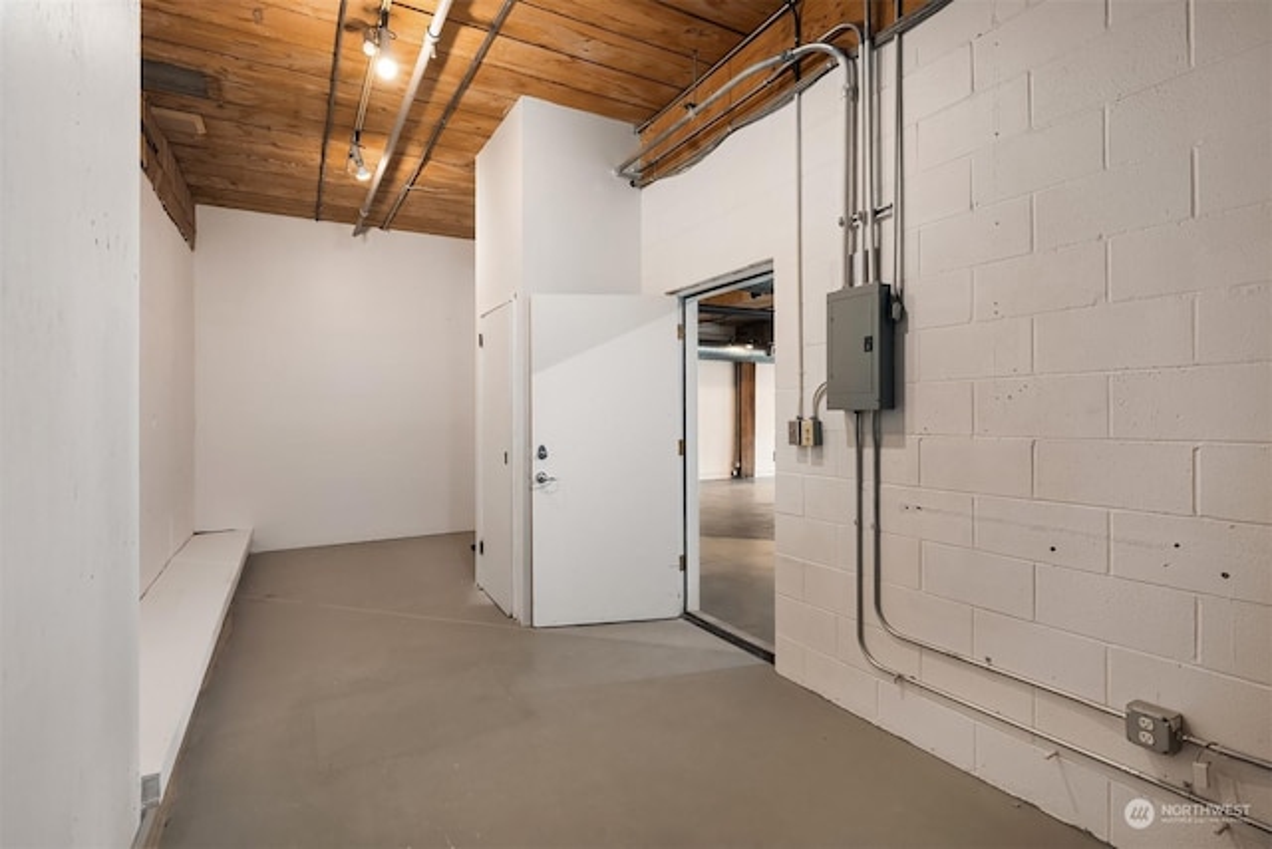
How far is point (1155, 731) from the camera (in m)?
1.661
